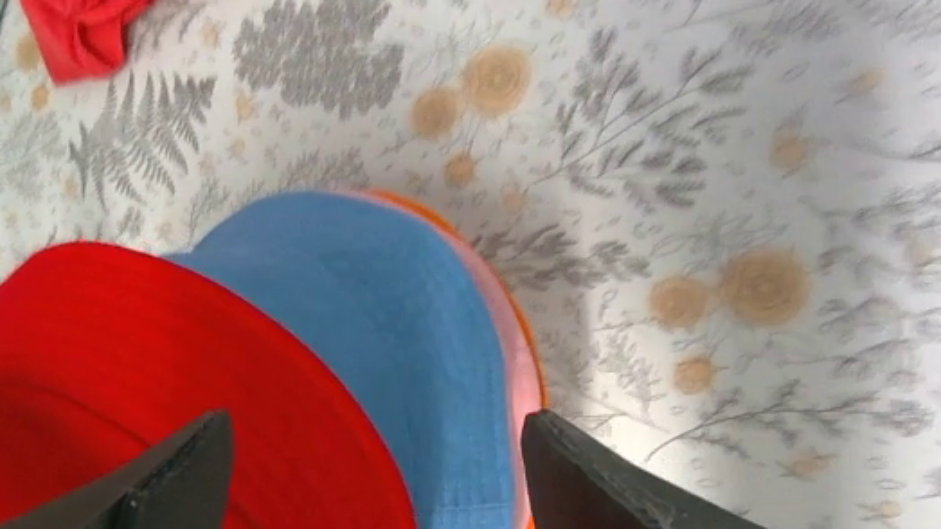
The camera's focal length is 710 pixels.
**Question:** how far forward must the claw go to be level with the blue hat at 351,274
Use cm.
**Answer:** 11.6

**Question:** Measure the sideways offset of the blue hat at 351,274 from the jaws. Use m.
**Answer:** left 0.011

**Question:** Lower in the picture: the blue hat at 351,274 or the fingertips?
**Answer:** the fingertips

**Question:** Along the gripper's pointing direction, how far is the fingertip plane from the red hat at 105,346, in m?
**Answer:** 0.056

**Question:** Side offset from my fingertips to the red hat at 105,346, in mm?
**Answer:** left 87

